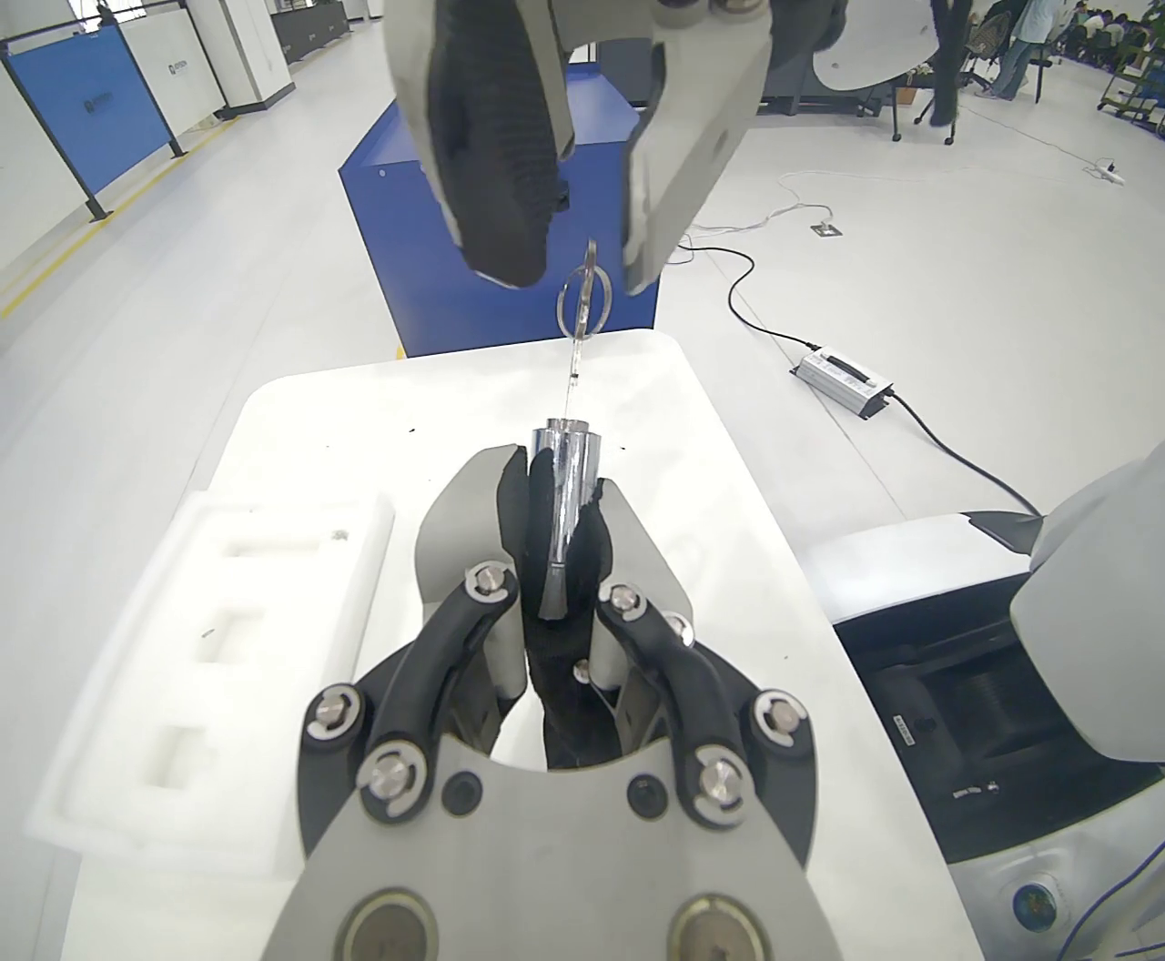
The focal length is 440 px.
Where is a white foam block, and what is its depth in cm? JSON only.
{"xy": [171, 769], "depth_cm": 28.5}
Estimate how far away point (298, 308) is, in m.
1.87
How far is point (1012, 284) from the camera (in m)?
1.80
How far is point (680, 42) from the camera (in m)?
0.07
